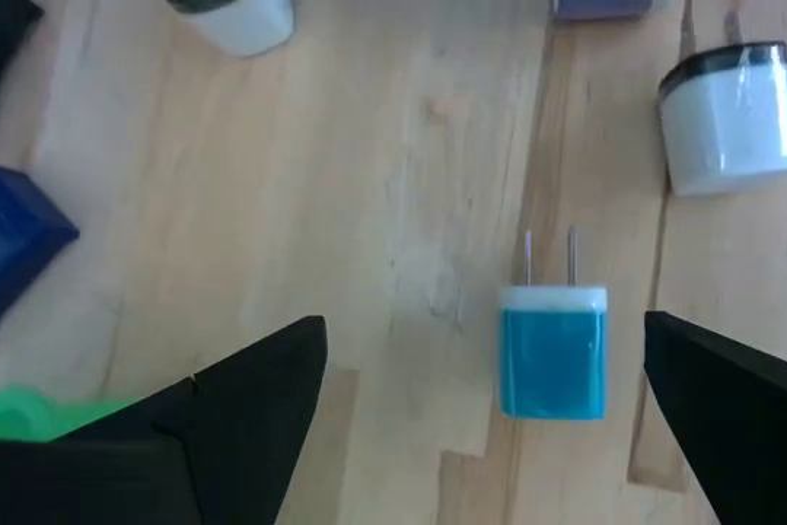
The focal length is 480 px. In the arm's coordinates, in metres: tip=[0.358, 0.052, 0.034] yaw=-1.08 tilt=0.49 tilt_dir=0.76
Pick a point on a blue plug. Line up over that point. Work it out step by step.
Blue plug: at (554, 355)
Spot straight below the gripper: (501, 334)
Gap right in the image ≈ 0.014 m
Gap up in the image ≈ -0.005 m
Image right, in the arm's axes = (cos(yaw), sin(yaw)) = (cos(-1.08), sin(-1.08)) = (0.471, -0.882)
Image up, in the arm's axes = (-sin(yaw), cos(yaw)) = (0.882, 0.471)
Move = gap right × image right + gap up × image up = 0.014 × (0.471, -0.882) + (-0.005) × (0.882, 0.471) = (0.002, -0.015) m
Goal = tip + move = (0.358, 0.052) + (0.002, -0.015) = (0.360, 0.037) m
Length of the move = √(0.002² + (-0.015)²) = 0.015 m
Lined up already (within 0.02 m)? 0.015 < 0.02, so yes
